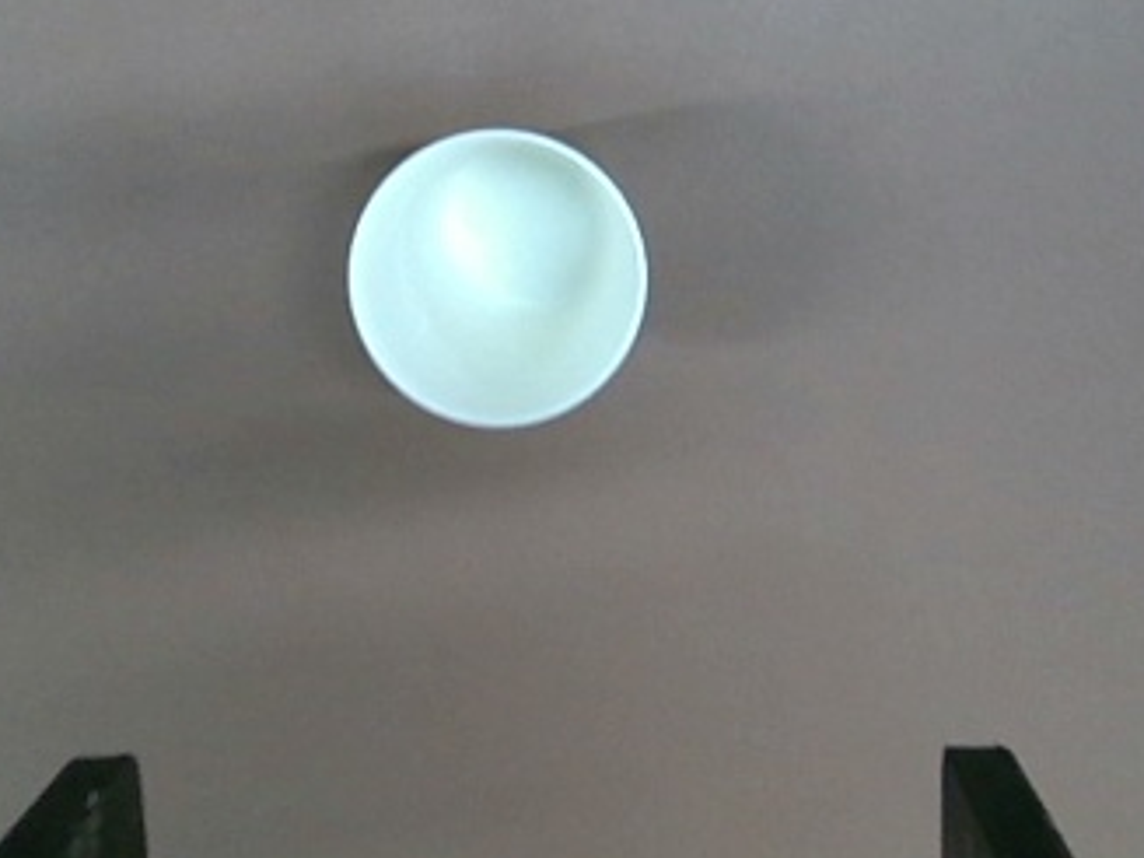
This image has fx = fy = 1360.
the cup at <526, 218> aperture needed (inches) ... 2.9
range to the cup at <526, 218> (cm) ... 36.3
